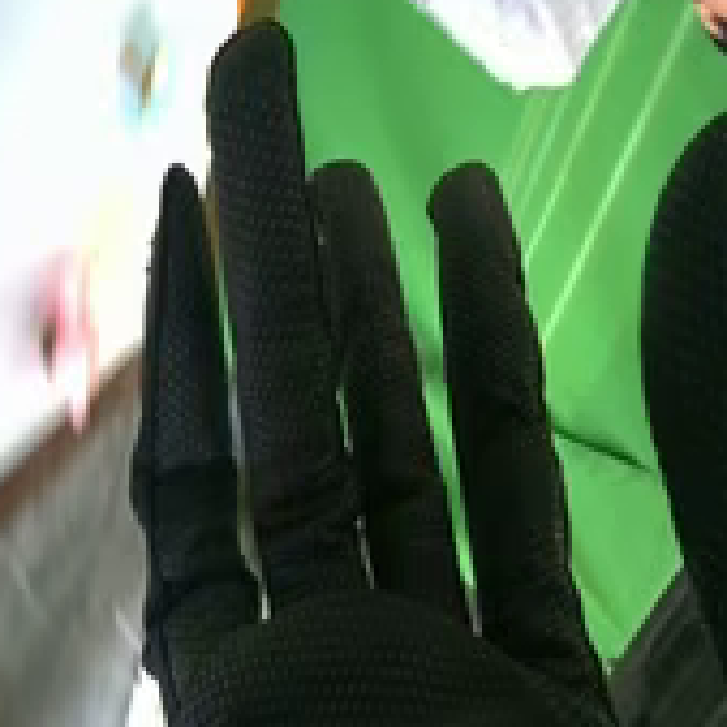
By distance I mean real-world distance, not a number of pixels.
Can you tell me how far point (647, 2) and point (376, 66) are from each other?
1.834 ft

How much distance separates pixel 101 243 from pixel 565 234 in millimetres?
1050

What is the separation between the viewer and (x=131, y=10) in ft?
0.737

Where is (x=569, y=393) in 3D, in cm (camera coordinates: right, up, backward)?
(51.3, -4.2, -118.9)

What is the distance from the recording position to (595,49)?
39.71 inches

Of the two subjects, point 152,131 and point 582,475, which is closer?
point 152,131

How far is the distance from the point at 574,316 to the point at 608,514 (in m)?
0.311

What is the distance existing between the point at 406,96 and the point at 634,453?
742 millimetres

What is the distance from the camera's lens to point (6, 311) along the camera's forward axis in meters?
0.221

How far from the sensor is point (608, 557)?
123.1cm

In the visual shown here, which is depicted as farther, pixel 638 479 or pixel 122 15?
pixel 638 479

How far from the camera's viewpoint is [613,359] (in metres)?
1.159

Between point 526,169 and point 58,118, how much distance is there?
3.357 feet

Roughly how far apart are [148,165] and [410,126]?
33.43 inches

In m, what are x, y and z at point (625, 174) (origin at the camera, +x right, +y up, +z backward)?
(0.585, 0.237, -1.064)

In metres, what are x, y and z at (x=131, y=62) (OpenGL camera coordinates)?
(-0.111, 0.081, -0.236)

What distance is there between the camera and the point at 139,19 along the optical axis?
231mm

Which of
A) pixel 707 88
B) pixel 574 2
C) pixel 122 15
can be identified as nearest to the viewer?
pixel 122 15

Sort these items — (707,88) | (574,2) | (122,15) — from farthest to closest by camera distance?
(707,88) → (574,2) → (122,15)

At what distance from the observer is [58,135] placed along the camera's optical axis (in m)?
0.209

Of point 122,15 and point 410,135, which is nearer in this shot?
point 122,15

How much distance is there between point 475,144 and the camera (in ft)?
3.456

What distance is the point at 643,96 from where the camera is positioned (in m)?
1.020
